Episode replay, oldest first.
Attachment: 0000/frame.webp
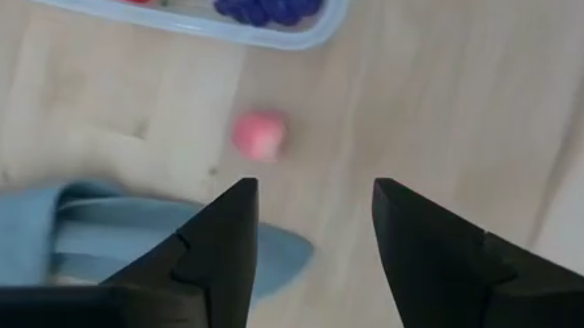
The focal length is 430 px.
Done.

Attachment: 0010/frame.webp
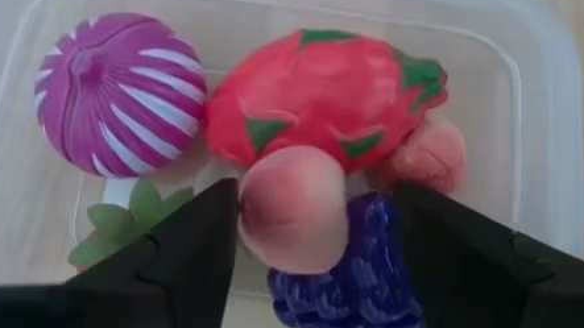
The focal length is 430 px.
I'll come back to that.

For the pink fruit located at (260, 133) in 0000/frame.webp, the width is 33 millimetres.
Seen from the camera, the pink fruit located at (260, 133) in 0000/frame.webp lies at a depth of 240 millimetres.
